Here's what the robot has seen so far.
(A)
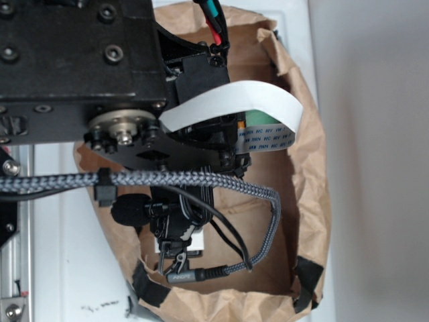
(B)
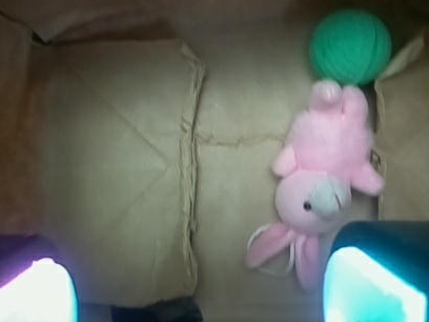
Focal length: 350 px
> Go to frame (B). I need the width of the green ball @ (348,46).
1.5 inches.
